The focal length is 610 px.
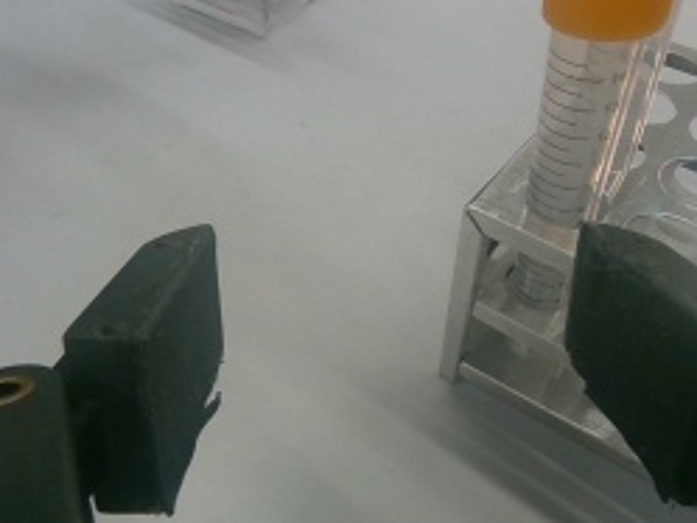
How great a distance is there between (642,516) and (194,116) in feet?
0.793

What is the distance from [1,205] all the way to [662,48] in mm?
243

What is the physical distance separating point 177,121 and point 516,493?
0.217 meters

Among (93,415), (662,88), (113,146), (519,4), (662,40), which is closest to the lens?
(93,415)

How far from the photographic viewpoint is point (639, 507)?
166 millimetres

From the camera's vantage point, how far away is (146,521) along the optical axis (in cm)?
16.5

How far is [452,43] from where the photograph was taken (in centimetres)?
32.9

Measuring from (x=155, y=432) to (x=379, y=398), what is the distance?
4.89 inches

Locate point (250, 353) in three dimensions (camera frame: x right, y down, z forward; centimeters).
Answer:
(-3.2, 3.1, 20.1)

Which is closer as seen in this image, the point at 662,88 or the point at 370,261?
the point at 662,88

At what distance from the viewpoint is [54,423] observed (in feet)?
0.203

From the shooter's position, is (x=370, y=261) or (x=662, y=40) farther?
(x=370, y=261)

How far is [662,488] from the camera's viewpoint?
7.7 centimetres

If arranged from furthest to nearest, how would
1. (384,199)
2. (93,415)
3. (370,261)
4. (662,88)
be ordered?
(384,199) → (370,261) → (662,88) → (93,415)

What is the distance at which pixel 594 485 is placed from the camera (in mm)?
170

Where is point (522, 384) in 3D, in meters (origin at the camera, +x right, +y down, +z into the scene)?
(0.051, 0.036, 0.177)

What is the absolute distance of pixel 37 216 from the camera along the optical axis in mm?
245

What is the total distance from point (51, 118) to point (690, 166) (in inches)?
10.58

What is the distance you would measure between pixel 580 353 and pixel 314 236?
0.492 ft

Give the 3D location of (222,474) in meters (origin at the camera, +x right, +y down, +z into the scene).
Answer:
(-0.036, 0.061, 0.174)

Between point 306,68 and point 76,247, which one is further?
point 306,68

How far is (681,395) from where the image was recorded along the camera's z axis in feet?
0.243

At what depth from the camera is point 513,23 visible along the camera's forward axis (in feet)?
1.120
